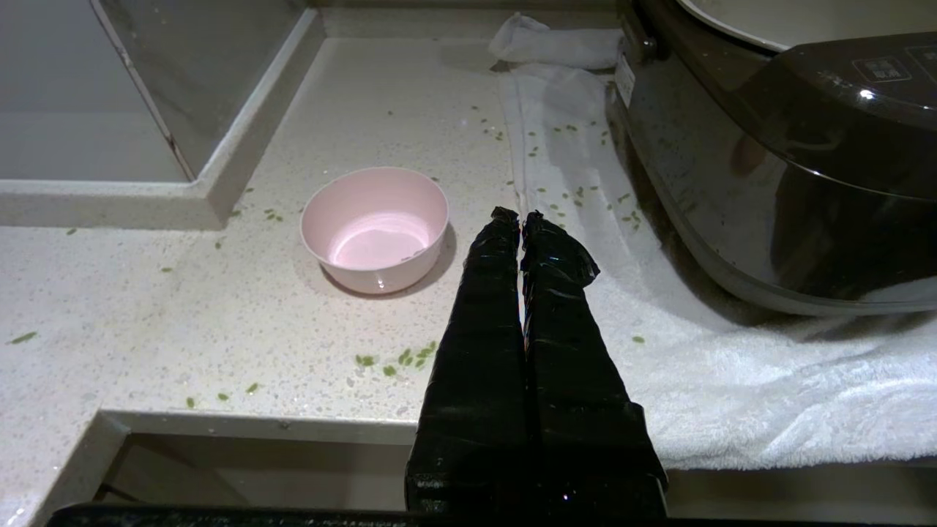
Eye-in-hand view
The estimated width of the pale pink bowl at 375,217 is 11.9 centimetres.
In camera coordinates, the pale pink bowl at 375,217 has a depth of 44.6 centimetres.
